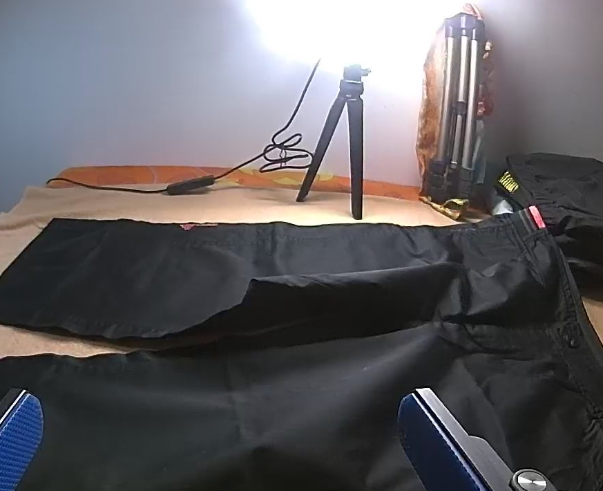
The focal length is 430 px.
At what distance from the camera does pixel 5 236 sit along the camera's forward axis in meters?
0.396

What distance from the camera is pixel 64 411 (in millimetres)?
223

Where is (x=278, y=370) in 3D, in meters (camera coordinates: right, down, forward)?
(-0.015, 0.085, 0.281)

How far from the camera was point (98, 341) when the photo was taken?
0.942 ft

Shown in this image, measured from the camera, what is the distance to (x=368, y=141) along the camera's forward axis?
23.20 inches

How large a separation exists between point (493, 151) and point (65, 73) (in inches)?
25.40

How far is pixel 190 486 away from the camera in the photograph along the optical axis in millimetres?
183

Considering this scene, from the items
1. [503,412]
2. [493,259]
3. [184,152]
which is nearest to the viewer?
[503,412]

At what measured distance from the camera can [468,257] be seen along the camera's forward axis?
43.9cm

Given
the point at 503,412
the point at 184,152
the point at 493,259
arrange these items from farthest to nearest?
the point at 184,152 → the point at 493,259 → the point at 503,412

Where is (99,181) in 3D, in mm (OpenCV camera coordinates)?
(-279, -93, 537)

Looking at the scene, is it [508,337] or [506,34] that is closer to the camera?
[508,337]

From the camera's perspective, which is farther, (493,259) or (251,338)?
(493,259)

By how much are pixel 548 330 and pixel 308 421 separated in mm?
256

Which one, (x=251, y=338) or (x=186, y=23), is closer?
(x=251, y=338)

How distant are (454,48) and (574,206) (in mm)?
250

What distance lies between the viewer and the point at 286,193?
0.539 meters

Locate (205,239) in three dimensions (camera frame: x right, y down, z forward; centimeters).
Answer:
(-9.7, -0.6, 42.1)

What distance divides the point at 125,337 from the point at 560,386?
0.346 metres

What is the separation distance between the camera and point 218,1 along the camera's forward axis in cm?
48.2

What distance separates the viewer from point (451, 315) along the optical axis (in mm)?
338

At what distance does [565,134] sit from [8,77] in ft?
2.948

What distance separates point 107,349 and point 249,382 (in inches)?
4.31
